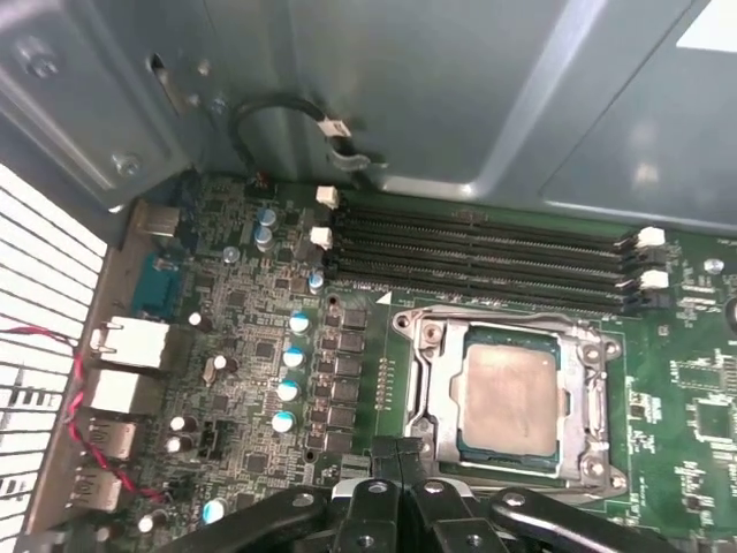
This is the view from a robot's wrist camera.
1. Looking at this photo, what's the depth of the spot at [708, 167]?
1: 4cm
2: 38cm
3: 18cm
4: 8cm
3: 18cm
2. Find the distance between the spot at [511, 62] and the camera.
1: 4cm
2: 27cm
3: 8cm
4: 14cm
4: 14cm
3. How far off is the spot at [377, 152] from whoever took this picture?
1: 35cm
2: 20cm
2: 20cm
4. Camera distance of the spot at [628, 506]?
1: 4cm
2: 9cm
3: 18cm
3: 18cm
